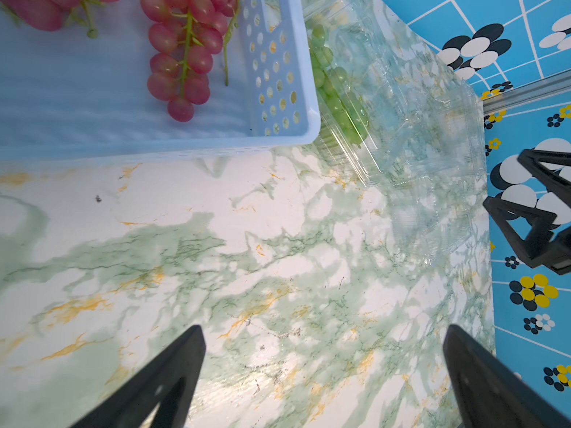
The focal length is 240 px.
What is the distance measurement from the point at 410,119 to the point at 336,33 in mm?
195

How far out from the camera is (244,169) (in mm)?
246

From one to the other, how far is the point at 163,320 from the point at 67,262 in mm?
72

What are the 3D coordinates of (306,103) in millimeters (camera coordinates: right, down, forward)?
(17, -81, 185)

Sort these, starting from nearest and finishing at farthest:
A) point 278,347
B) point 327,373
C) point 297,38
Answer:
point 297,38 < point 278,347 < point 327,373

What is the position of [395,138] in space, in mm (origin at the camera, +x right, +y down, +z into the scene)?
(186, -119, 383)

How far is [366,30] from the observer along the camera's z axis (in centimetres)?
35.2

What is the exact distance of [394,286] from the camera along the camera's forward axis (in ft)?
1.19

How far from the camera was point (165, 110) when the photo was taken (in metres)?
0.21

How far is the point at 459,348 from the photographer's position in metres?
0.08

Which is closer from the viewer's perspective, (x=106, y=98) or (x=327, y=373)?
(x=106, y=98)

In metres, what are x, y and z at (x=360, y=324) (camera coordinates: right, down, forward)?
(0.102, 0.137, 0.322)

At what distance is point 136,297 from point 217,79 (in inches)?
7.20

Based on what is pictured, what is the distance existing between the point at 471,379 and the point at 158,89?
23.8cm

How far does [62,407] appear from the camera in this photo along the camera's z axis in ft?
0.60

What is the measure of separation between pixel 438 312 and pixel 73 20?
1.902ft

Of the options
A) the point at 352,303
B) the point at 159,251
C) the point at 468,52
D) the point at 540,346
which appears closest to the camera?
the point at 159,251

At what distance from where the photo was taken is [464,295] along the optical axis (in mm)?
496

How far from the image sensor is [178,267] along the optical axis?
0.707 ft

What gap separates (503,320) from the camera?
61.4 centimetres

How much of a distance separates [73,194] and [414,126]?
46.2cm

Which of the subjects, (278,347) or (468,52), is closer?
(278,347)
